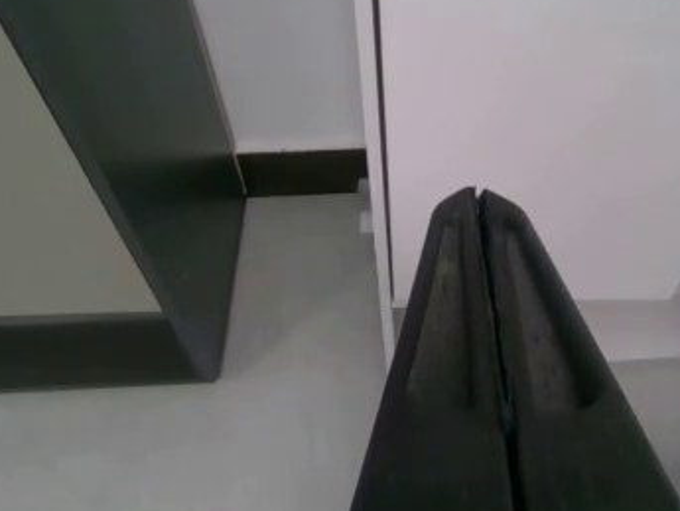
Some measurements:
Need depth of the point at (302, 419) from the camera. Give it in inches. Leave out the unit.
28.3
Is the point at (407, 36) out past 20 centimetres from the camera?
Yes.
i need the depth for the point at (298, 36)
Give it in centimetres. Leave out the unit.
73.0
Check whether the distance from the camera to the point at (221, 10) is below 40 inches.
Yes.
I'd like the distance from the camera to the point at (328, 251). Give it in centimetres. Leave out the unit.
84.1
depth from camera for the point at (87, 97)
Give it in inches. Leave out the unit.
19.0
